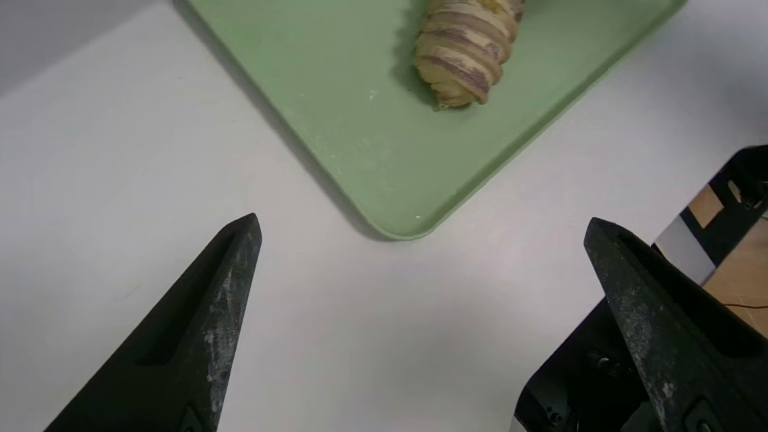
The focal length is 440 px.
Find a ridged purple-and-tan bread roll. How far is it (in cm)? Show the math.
Position in the image: (468, 34)
Edge pixels: (415, 54), (510, 54)
Apparent span = 510 - 415 = 95 px
Actual span ≈ 6.7 cm
Depth = focal length * actual span / apparent span = 440 * 6.7 / 95 = 31.0 cm
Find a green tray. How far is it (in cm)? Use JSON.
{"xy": [408, 156], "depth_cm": 31.3}
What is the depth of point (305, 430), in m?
0.29
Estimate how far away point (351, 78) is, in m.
0.30
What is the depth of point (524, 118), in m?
0.34
